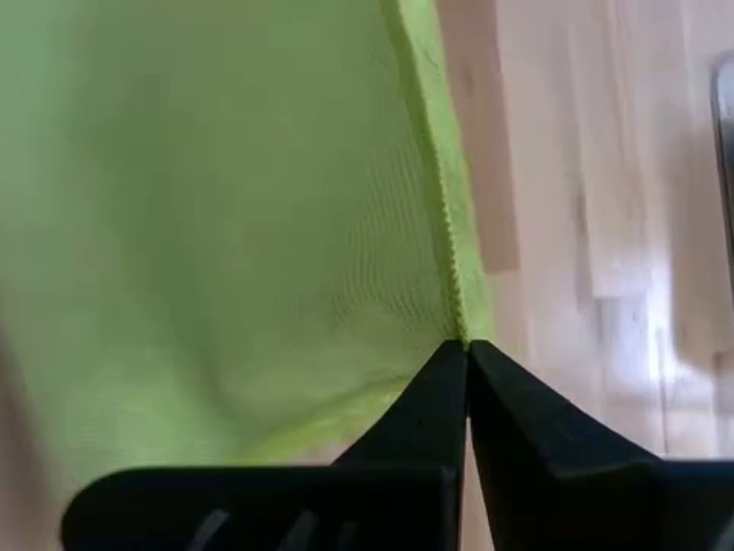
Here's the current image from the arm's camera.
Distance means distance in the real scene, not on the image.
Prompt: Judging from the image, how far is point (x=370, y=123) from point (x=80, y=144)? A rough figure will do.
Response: Approx. 9 centimetres

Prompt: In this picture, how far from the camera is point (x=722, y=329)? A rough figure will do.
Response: Approx. 27 centimetres

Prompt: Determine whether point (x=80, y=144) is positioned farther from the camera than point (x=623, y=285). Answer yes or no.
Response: No

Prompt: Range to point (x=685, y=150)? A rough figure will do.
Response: Approx. 26 centimetres

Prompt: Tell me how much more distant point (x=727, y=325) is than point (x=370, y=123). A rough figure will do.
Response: Approx. 10 centimetres

